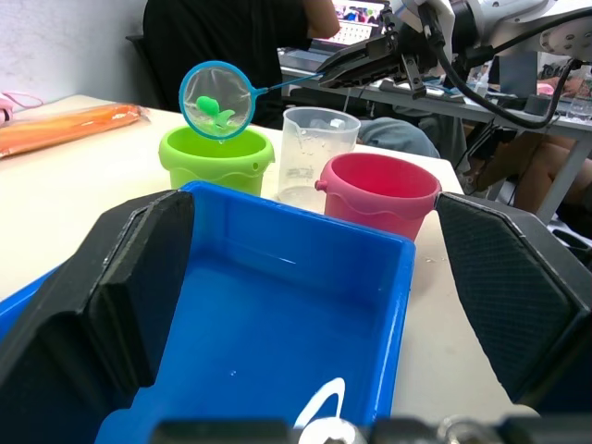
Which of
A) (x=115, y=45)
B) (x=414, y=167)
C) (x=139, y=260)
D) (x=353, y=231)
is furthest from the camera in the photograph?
(x=115, y=45)

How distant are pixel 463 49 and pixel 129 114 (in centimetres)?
57.1

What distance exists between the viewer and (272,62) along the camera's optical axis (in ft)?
3.213

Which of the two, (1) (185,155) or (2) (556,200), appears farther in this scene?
(2) (556,200)

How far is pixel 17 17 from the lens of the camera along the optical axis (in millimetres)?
684

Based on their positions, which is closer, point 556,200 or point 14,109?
point 14,109

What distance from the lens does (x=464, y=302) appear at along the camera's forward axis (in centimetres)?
8.5

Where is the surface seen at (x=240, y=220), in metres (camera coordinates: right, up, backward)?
(-0.047, -0.001, -0.316)

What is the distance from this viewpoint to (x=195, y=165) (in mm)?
350

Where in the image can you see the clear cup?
[317, 152]

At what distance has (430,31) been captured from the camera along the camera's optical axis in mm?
273

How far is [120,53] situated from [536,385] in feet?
3.487

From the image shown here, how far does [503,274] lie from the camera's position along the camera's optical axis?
69 mm

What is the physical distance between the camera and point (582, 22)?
30.9 cm

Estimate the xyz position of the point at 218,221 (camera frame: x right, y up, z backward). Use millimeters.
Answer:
(-68, -2, -324)

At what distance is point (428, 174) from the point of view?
35.9 cm

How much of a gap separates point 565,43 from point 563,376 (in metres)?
0.377

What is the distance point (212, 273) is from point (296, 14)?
0.853 meters
